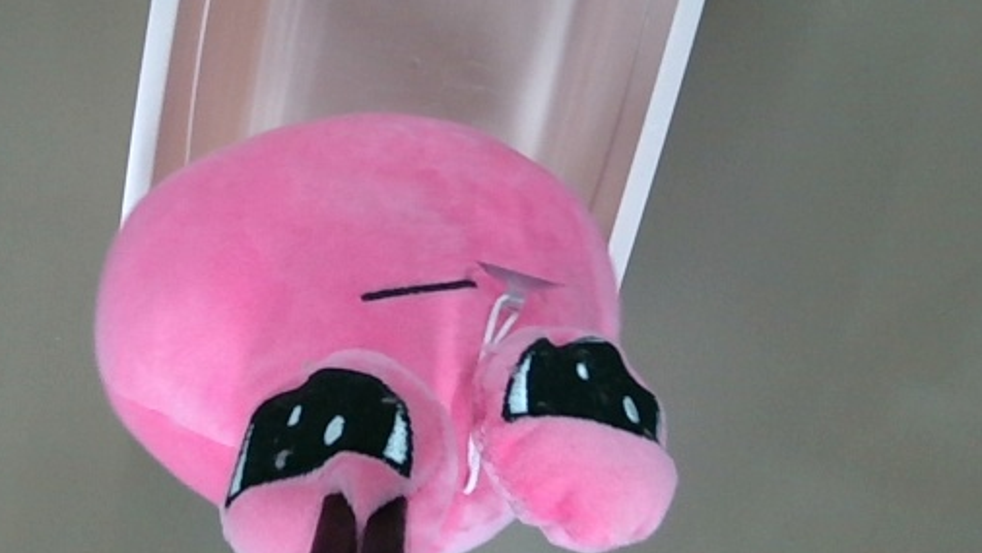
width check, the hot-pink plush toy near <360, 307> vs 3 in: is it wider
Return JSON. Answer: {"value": true}
